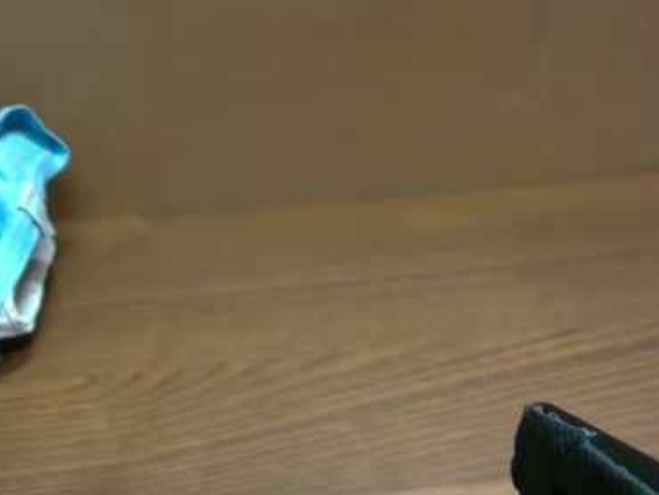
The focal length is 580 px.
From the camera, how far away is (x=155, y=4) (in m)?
0.491

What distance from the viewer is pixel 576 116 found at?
661mm

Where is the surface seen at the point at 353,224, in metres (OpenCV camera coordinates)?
(0.022, -0.024, 0.603)

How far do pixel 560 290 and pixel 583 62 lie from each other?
0.262 metres

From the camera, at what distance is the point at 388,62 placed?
57.5 cm

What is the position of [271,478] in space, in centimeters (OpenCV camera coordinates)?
(-3.4, 13.4, 33.8)

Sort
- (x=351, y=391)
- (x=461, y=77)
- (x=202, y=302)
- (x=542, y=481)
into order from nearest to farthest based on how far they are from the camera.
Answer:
1. (x=542, y=481)
2. (x=351, y=391)
3. (x=202, y=302)
4. (x=461, y=77)

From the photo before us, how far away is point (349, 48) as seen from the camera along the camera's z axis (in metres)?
0.557

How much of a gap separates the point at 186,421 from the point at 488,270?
299mm

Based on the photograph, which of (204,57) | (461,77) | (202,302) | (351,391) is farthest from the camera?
(461,77)

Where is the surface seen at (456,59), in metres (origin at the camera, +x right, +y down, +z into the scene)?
(0.124, -0.188, 0.589)

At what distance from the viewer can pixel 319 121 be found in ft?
1.950

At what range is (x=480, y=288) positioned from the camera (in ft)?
1.675

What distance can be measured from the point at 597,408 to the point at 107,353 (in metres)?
0.339

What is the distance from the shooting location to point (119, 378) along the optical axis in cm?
40.0

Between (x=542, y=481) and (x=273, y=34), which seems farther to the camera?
(x=273, y=34)

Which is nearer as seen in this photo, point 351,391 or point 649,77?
point 351,391

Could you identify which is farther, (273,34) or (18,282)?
(273,34)

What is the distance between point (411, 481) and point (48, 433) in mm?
227

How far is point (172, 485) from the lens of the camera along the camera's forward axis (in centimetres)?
33.0

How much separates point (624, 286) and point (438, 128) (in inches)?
9.14

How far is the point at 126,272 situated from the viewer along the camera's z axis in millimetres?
517

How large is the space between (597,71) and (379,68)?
235mm
